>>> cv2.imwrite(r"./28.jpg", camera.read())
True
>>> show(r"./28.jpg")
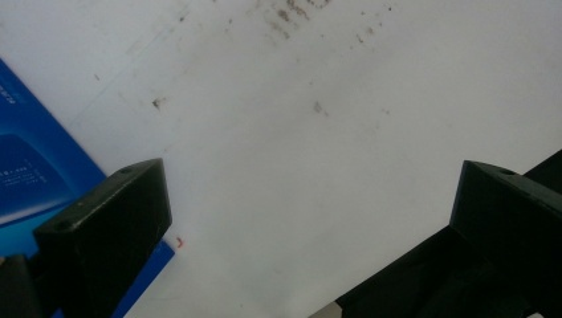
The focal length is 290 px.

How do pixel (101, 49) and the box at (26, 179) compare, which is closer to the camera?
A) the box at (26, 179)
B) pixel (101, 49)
A
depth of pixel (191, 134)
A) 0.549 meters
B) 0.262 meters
B
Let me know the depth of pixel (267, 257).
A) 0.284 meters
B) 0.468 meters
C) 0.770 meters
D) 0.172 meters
A
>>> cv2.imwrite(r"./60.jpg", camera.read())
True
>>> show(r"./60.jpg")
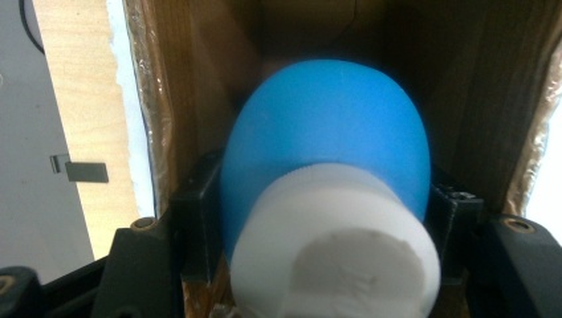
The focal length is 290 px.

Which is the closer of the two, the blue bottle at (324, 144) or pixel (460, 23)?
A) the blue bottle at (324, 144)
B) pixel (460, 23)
A
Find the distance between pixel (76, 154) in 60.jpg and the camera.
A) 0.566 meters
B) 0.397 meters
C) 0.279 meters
C
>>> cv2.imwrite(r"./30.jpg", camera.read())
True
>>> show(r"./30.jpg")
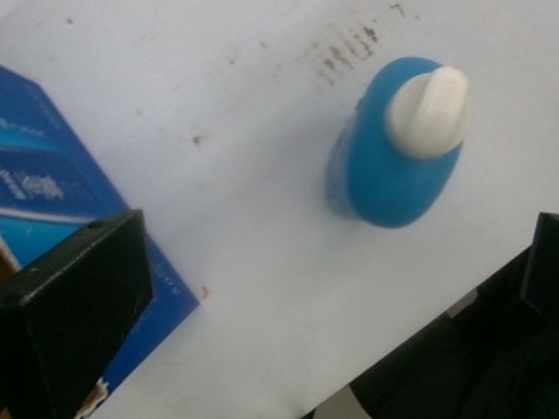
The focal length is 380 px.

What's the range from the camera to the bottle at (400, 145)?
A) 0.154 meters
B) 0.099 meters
A
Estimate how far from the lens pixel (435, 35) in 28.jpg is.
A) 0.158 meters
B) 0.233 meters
B
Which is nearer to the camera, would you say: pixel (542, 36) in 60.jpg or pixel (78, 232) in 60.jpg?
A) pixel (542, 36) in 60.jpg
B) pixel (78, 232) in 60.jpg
A
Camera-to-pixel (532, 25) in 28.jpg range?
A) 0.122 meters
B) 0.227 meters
B
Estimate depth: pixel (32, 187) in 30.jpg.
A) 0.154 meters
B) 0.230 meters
B
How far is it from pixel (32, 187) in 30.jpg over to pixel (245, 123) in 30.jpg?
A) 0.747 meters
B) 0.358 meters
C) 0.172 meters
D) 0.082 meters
C
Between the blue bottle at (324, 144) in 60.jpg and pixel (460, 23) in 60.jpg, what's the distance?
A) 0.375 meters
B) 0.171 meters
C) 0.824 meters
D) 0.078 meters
D
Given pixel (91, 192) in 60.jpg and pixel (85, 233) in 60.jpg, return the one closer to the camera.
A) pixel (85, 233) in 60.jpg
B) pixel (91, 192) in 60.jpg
B
